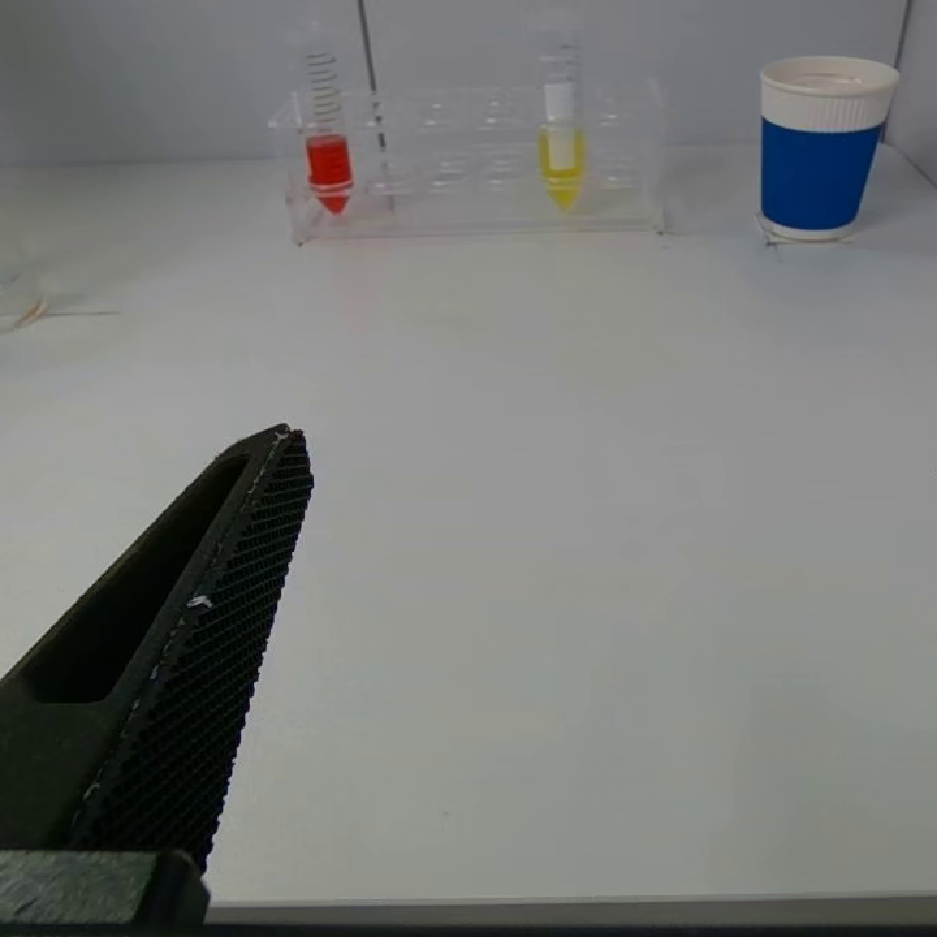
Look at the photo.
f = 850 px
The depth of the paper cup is 48.3 cm.
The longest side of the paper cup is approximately 10.9 cm.
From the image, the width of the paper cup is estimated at 6.2 cm.
